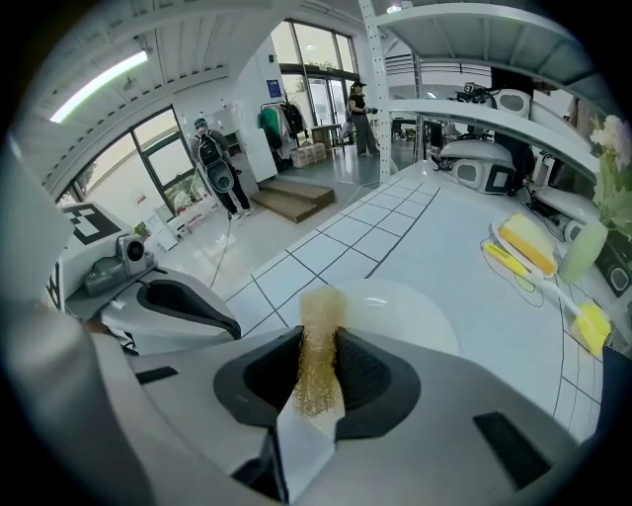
Q: I'd like the distance from the camera to the spot at pixel column 435, row 196. I need it in centimeters.
A: 30
Q: From the camera, how far is the spot at pixel column 200, row 261 in centimeters?
A: 174
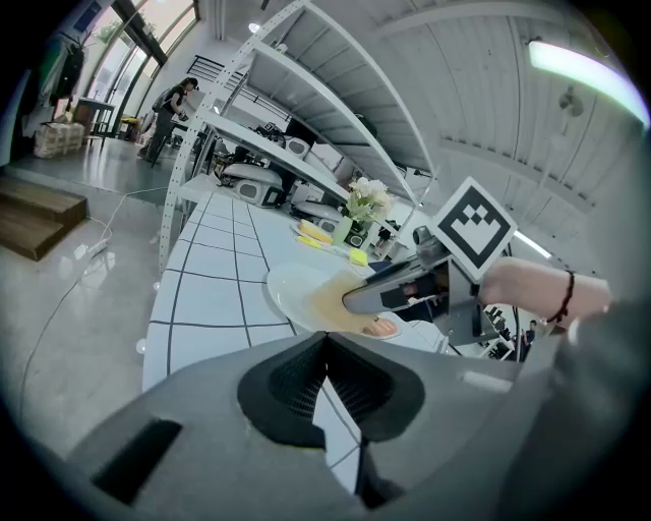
Q: I'd like the distance from the camera to the spot at pixel column 295, row 344. I need it in centimeters.
A: 9
Q: From the camera, how far is the spot at pixel column 401, row 181 in centimeters?
A: 124
